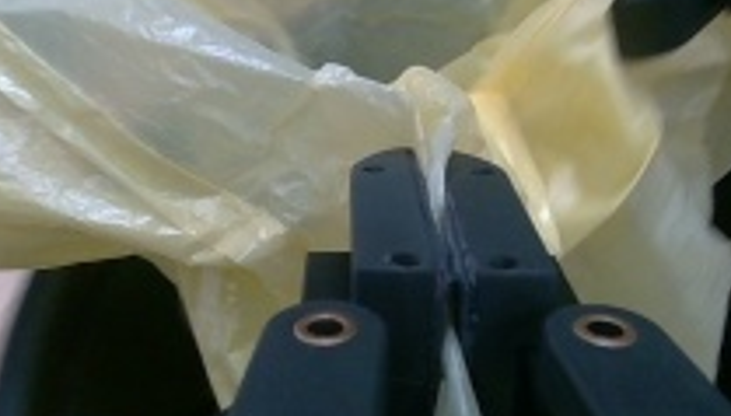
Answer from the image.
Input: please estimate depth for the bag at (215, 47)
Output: Approximately 144 millimeters.
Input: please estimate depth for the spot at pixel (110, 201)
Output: Approximately 143 millimeters.
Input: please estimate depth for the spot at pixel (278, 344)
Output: Approximately 75 millimeters.
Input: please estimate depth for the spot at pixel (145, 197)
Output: Approximately 146 millimeters.
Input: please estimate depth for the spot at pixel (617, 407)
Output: Approximately 66 millimeters.
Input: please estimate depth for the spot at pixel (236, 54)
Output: Approximately 144 millimeters.
